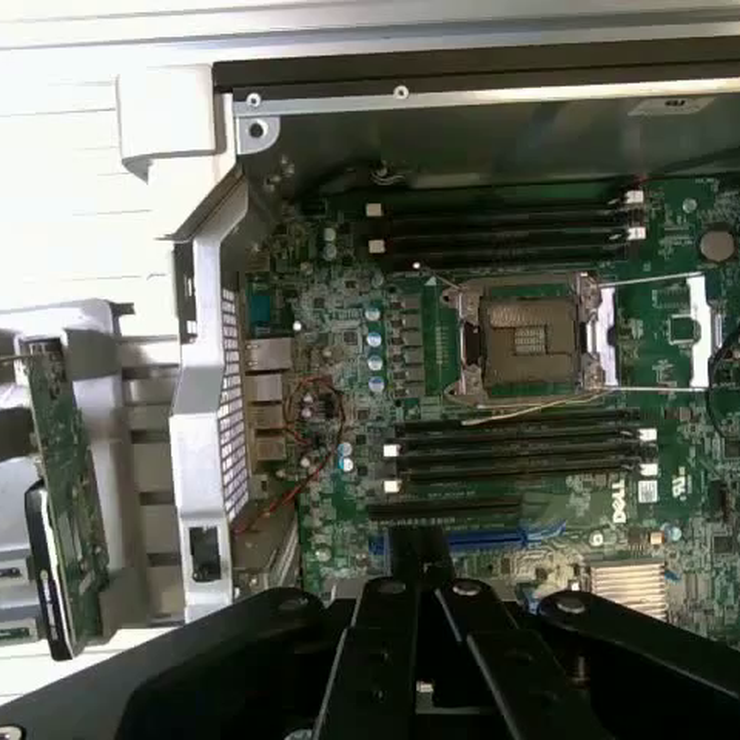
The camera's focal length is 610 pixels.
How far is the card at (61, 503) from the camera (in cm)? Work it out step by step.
Real size ≈ 16.7 cm
Opposite edges: (37, 340), (83, 648)
Apparent size = √((83 - 37)² + (648 - 340)²) = 311 px
Distance = focal length × real size / apparent size = 610 × 16.7 / 311 = 32.8 cm
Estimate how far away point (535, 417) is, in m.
0.362
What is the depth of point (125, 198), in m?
0.375
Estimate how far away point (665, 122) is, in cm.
26.2
